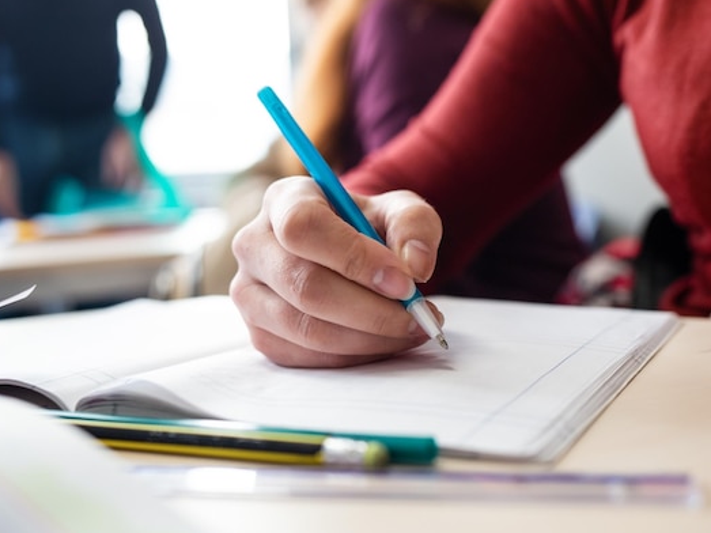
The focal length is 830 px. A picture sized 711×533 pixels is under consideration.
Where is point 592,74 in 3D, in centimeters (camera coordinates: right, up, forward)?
(21, 17, 73)

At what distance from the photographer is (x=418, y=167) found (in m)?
0.70

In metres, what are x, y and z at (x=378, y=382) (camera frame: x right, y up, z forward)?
(0.01, -0.05, 0.38)

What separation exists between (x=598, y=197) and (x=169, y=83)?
3.52 feet

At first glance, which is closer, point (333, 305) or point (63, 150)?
point (333, 305)

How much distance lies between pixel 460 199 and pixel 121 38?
0.79 meters

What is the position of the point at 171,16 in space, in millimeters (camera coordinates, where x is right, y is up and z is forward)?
(-249, 339, 1137)

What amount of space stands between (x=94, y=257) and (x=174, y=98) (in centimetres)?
68

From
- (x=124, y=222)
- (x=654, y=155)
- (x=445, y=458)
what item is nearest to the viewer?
(x=445, y=458)

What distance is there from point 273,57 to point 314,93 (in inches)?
4.2

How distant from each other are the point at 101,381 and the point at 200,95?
1.29 m

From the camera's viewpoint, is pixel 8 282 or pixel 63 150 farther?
pixel 63 150

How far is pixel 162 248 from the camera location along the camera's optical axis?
3.80ft

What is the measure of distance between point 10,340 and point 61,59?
0.82 metres

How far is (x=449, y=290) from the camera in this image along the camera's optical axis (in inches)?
39.0

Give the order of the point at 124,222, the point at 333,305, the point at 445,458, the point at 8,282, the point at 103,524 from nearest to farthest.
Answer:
1. the point at 103,524
2. the point at 445,458
3. the point at 333,305
4. the point at 8,282
5. the point at 124,222

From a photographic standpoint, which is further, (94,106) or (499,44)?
(94,106)

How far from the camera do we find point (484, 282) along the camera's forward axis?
1118mm

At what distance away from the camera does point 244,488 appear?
0.91 ft

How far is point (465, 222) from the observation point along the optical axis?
0.72 meters

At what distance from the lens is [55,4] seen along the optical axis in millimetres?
1260

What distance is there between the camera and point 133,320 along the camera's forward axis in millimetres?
636

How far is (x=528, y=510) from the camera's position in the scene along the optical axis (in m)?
0.26
